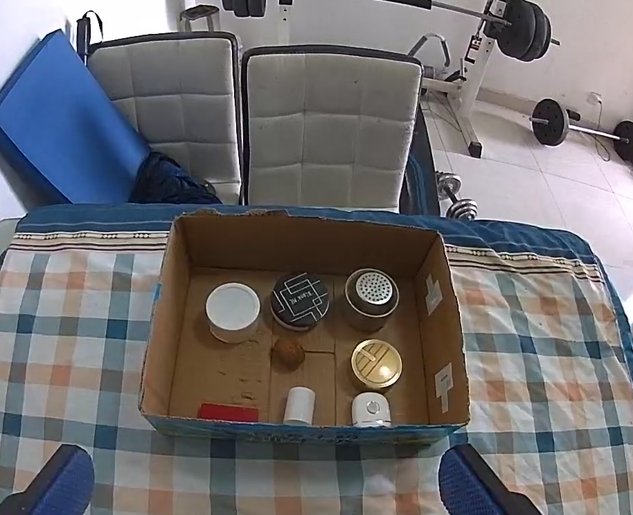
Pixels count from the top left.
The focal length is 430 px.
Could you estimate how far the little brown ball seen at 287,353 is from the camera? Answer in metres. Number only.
0.495
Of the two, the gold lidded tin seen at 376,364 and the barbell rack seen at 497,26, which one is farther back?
barbell rack
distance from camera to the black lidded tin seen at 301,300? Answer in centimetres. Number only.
53.3
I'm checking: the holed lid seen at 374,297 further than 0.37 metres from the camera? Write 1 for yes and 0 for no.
1
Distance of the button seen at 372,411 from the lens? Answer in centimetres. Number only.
45.8
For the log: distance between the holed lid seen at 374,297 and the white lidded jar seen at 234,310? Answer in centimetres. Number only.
16.9
